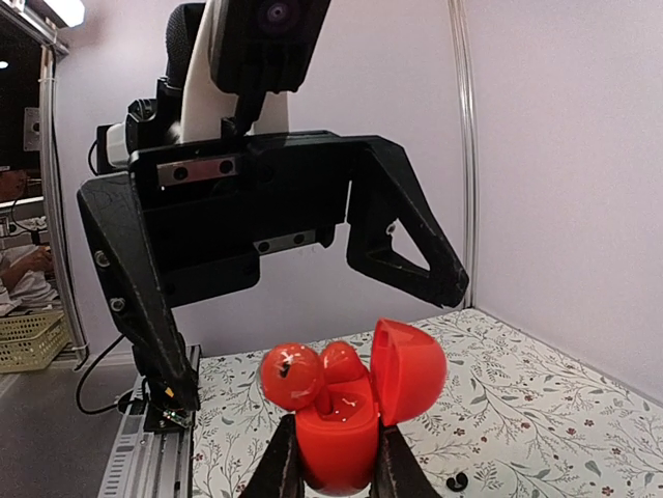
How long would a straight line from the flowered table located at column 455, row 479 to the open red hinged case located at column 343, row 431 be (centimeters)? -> roughly 40.0cm
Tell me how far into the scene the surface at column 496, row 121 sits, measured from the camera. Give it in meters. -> roughly 0.770m
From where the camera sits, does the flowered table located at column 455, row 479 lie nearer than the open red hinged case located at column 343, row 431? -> no
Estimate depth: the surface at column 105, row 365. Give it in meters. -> roughly 0.653m
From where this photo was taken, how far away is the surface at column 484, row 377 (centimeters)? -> roughly 57.8cm
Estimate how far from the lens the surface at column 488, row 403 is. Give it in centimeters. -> roughly 50.1cm
